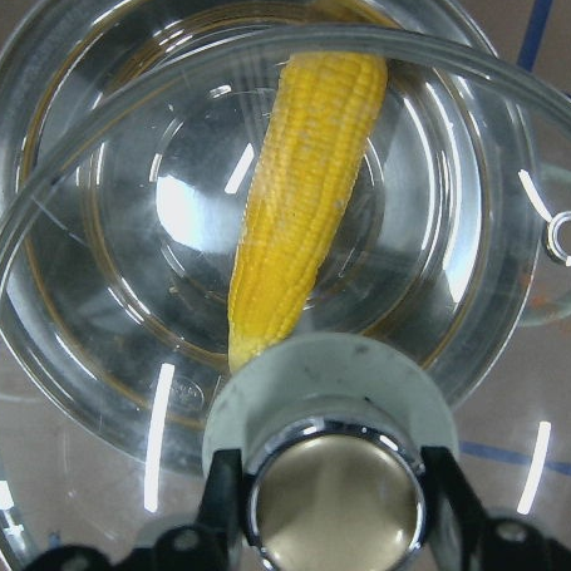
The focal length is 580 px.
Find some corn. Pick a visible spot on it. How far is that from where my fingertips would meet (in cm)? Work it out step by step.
Where the fingertips would meet: at (330, 480), depth ≈ 16.0 cm
Corn: at (303, 207), depth ≈ 27.6 cm
Forward = object depth − fingertip depth = 27.6 − 16.0 = 11.6 cm
Right of the fingertips ≈ -0.4 cm
Down from the fingertips ≈ -8.7 cm
Distance = √(forward² + right² + down²) = √(11.6² + (-0.4)² + (-8.7)²) = 14.5 cm
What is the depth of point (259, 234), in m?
0.285
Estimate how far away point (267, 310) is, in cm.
29.5
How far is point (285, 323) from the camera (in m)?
0.300
